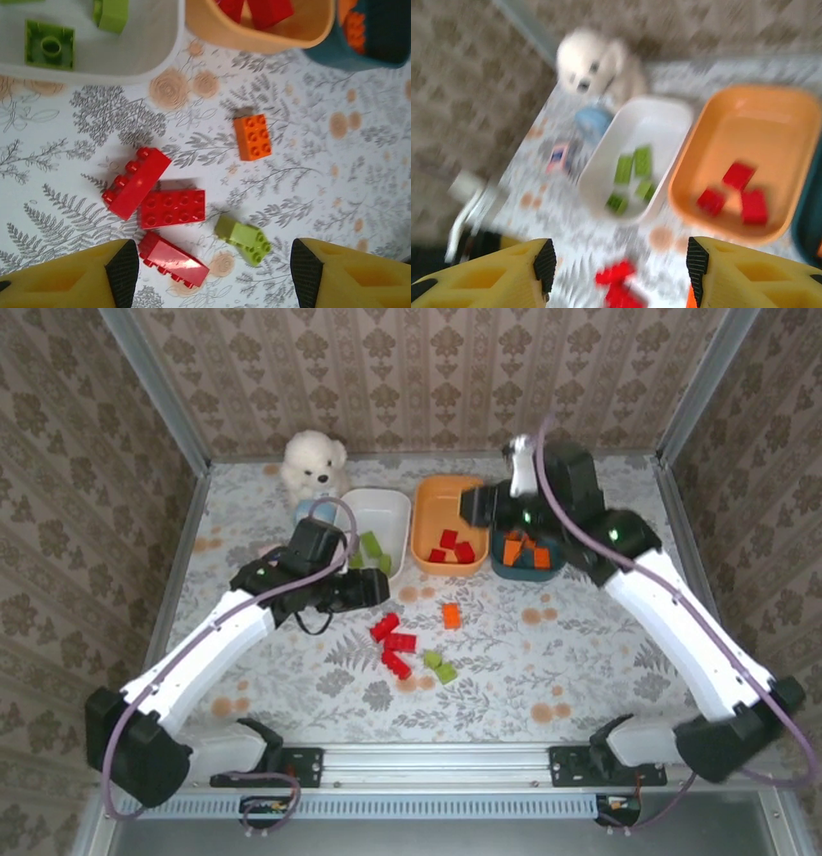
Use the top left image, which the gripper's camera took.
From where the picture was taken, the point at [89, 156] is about 0.229 metres away.
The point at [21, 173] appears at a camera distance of 0.207 metres.
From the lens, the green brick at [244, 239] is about 0.268 metres away.
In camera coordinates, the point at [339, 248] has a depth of 0.079 metres.
